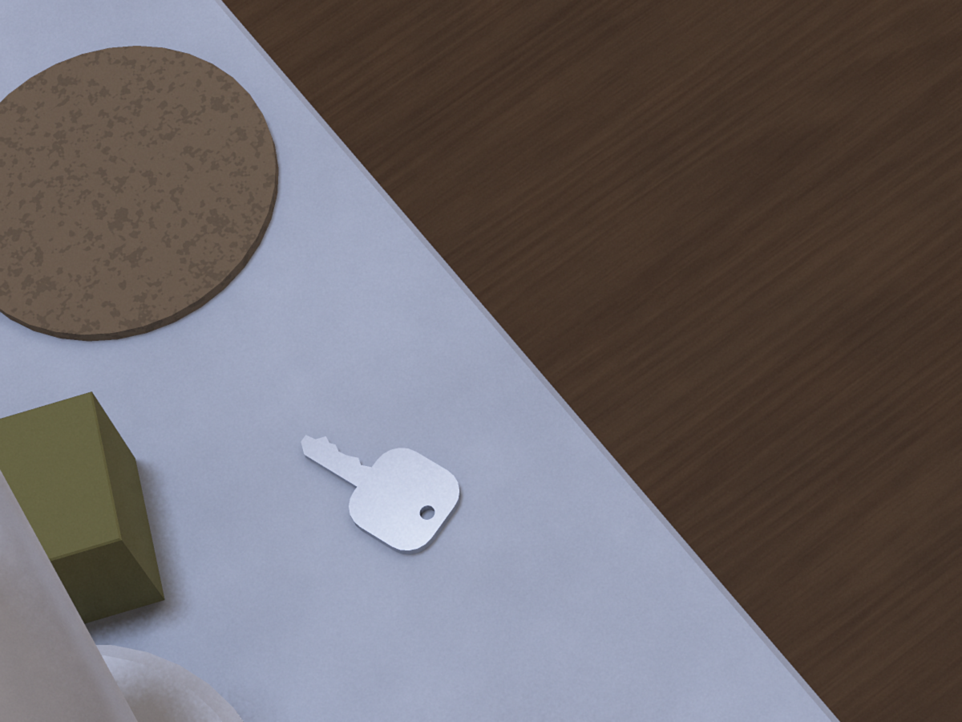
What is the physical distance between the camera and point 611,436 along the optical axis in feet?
5.155

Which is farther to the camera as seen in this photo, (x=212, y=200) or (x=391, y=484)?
(x=212, y=200)

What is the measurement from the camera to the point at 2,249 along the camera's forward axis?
64.0 centimetres

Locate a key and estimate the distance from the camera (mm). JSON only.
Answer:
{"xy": [393, 493], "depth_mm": 591}

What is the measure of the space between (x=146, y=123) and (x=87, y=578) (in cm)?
14.9

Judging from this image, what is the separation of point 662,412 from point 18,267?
0.974 metres

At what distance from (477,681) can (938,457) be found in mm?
1012

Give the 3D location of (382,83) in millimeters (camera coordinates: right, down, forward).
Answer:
(-74, -210, 1727)

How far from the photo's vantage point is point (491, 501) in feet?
1.935

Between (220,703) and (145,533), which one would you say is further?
(145,533)

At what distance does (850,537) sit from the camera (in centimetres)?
151.6

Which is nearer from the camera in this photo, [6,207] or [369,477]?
[369,477]

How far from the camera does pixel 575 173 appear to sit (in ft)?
5.477

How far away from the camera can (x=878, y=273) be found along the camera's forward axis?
160.0 cm

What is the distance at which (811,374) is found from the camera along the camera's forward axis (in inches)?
61.91

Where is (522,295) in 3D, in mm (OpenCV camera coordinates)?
(30, -47, 1630)

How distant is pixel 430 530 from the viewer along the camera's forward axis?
585 millimetres

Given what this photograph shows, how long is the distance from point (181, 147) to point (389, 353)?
0.297 ft
